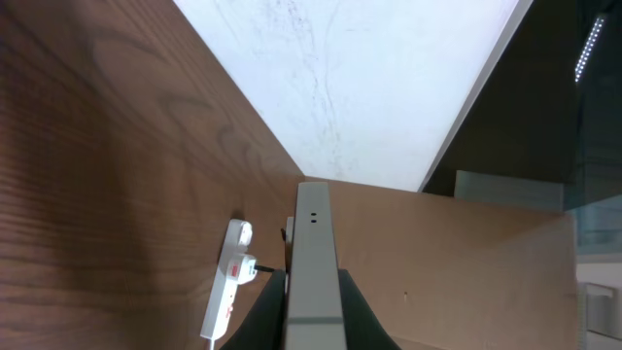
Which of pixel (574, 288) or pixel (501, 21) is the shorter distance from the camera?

pixel (501, 21)

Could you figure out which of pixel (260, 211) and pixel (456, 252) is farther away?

pixel (456, 252)

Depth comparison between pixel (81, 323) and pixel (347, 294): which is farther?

pixel (81, 323)

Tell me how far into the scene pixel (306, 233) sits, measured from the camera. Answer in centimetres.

approximately 8.5 cm

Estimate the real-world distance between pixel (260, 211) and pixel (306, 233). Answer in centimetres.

approximately 65.6 cm

